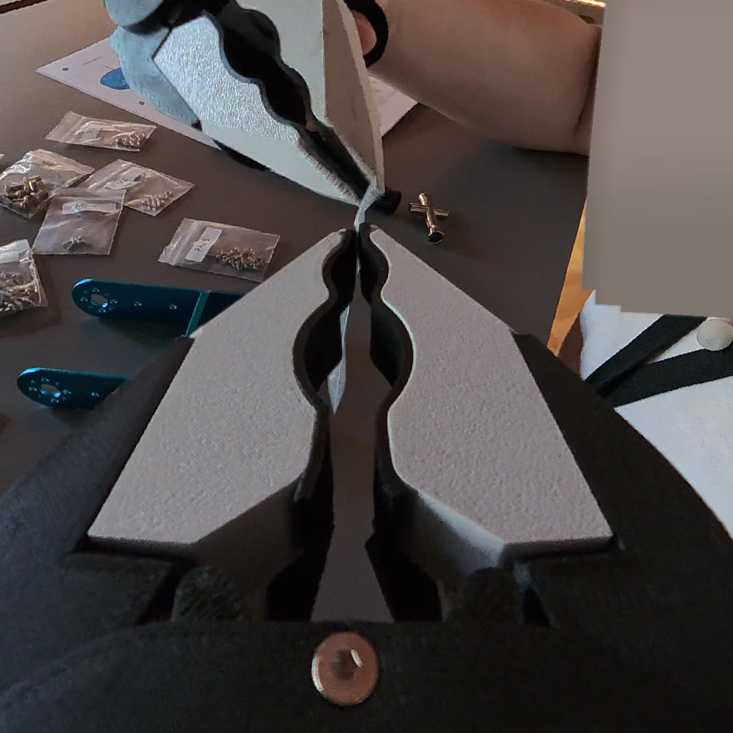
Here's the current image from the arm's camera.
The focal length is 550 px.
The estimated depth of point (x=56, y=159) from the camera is 34.8 cm.
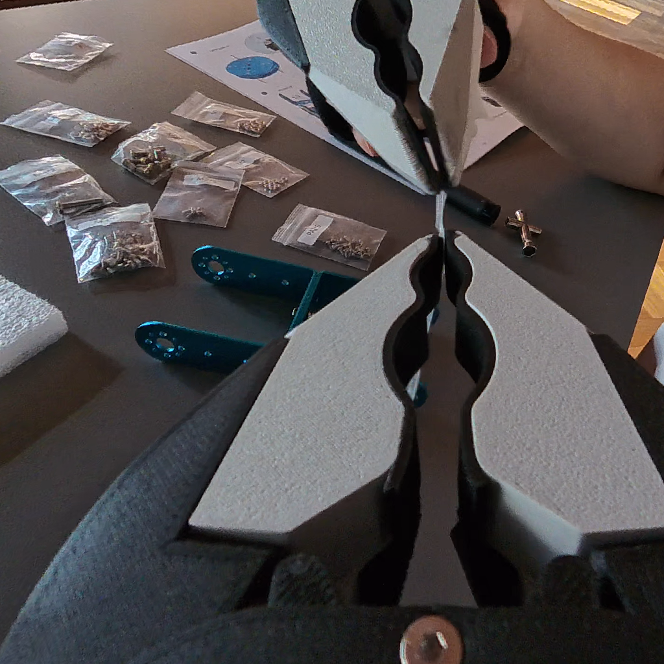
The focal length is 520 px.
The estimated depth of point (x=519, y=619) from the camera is 5.2 cm.
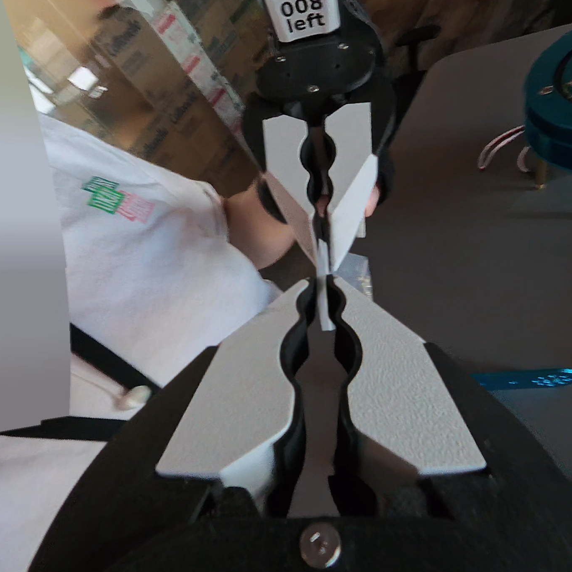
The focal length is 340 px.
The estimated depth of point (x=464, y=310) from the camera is 22.2 cm.
